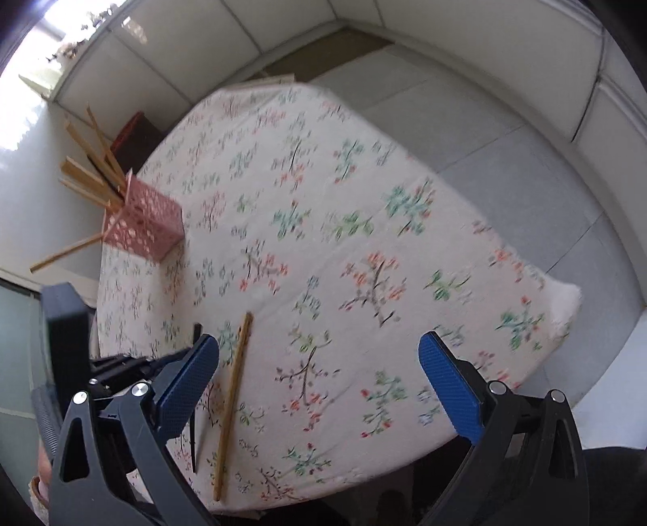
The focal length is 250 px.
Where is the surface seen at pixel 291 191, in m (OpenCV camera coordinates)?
(-0.028, -0.077, 0.244)

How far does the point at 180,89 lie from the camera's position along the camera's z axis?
30.67 inches

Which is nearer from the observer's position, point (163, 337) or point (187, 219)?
point (163, 337)

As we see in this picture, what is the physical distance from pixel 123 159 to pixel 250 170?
2.794 feet

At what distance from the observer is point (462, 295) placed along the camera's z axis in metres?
0.158

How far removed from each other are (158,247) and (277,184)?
187 mm

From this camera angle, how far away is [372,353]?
17.3 cm

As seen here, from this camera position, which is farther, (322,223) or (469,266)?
(322,223)

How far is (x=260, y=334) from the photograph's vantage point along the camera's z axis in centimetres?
21.3

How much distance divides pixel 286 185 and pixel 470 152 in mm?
452

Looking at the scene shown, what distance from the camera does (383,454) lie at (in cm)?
14.6

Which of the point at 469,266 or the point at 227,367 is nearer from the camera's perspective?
the point at 469,266

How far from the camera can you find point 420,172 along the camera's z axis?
0.195 meters

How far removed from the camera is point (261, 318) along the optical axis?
8.56 inches

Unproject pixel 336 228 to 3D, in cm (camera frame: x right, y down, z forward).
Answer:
(1.5, -3.4, 21.3)

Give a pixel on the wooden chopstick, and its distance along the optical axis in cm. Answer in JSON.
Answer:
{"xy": [235, 389], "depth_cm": 20.7}

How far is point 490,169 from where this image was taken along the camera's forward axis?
413mm

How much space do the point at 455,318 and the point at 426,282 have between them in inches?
1.37
